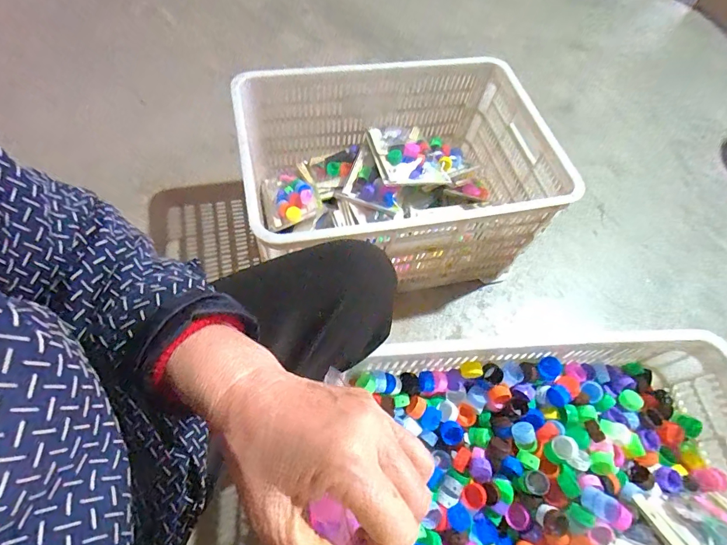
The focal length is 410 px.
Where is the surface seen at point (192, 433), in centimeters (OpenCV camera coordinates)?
(-15.0, 14.1, 35.6)

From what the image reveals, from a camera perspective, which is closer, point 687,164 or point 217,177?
point 217,177

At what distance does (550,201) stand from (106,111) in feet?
3.766

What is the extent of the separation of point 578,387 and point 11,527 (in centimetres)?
68.7

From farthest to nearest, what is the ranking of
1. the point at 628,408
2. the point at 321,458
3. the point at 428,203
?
the point at 428,203, the point at 628,408, the point at 321,458

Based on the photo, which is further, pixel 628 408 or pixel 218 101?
pixel 218 101

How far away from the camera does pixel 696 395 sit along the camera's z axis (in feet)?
2.155

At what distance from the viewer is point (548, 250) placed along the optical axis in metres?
1.031

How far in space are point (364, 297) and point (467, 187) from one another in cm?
58.4

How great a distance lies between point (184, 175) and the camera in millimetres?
1067

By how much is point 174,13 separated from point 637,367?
146.4 centimetres

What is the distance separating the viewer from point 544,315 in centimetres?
96.7

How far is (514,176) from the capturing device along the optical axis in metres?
0.917

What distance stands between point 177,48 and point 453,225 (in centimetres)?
97.6

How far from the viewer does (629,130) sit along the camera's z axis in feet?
4.011

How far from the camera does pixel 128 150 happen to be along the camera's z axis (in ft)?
3.555

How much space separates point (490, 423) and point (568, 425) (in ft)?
0.377

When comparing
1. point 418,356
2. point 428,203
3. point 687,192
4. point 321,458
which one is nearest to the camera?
point 321,458

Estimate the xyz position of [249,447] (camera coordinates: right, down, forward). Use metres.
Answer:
(-0.058, 0.089, 0.207)

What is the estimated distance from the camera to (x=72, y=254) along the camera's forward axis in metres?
0.283

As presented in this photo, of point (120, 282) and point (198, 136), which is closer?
point (120, 282)

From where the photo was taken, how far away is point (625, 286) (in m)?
1.022

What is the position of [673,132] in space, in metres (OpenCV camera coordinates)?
(0.991, -0.448, 1.310)
